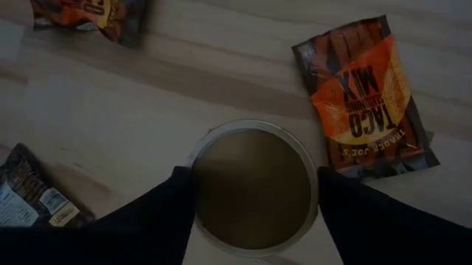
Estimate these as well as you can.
The gripper backs away from the orange-and-brown taco packet at <366, 103> by moving to the left.
The orange-and-brown taco packet at <366, 103> is the target; the vertical direction the round tan lid at <254, 183> needs to travel in the image is up.
The horizontal direction the orange-and-brown taco packet at <366, 103> must move in the image to reach the round tan lid at <254, 183> is left.
the depth move for the orange-and-brown taco packet at <366, 103> to reach the round tan lid at <254, 183>, relative to the camera, is closer
